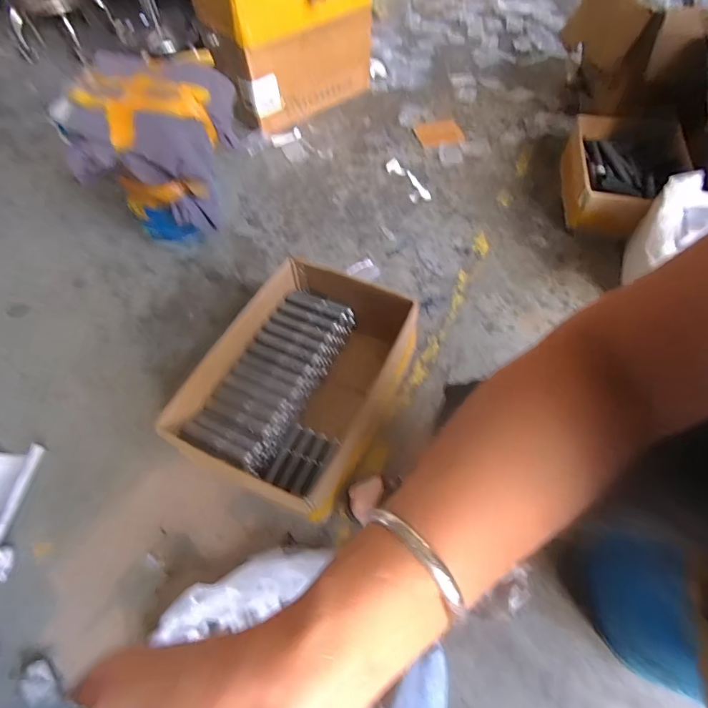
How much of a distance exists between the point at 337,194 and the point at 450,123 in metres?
0.434

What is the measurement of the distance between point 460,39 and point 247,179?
110.4cm

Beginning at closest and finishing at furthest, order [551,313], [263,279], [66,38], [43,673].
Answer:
[43,673] → [551,313] → [263,279] → [66,38]

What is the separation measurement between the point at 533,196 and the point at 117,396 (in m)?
1.136

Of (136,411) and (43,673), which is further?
(136,411)

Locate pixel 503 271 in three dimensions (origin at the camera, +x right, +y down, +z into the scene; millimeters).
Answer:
(358, -199, 969)

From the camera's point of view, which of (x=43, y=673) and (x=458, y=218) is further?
(x=458, y=218)

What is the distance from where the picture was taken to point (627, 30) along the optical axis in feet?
4.011

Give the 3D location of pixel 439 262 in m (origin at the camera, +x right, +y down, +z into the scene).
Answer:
(0.208, -0.222, 0.982)

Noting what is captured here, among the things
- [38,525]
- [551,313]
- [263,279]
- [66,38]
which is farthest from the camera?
[66,38]

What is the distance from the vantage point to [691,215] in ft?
2.576

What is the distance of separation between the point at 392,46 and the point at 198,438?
1.591 meters

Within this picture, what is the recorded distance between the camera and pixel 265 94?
3.931ft

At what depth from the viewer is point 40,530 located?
684 millimetres

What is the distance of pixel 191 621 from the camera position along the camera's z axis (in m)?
0.563

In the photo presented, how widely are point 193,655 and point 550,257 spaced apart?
107.8 cm

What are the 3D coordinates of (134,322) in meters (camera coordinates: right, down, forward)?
(-0.494, -0.070, 0.906)

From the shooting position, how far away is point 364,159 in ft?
3.968

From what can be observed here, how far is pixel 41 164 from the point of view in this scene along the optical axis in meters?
1.170

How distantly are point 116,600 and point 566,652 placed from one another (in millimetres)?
688

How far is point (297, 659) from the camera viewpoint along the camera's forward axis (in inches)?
5.67

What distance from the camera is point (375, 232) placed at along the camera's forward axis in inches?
41.25
